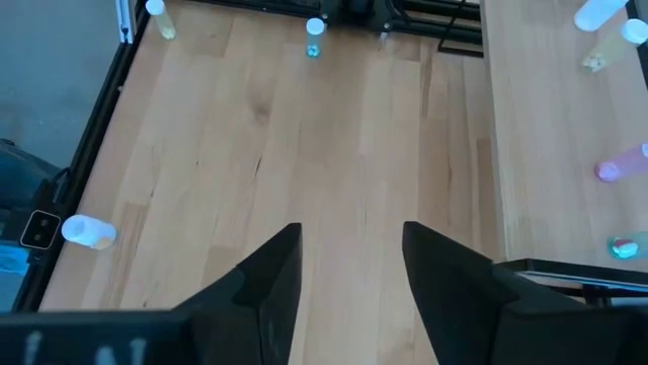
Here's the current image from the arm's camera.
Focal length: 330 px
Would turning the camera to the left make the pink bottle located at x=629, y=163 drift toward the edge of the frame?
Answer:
yes
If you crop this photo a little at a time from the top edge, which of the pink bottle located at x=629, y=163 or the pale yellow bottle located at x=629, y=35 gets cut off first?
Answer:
the pale yellow bottle
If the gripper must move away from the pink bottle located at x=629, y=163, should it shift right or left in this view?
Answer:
left
